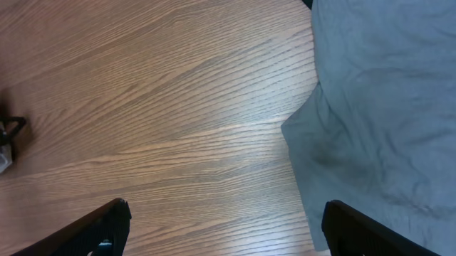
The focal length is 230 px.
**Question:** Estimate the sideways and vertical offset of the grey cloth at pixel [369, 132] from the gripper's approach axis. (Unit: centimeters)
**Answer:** 19.4 cm to the right / 6.5 cm down.

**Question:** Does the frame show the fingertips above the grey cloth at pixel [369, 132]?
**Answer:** No.

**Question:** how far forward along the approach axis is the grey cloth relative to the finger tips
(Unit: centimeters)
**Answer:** About 21.0 cm.

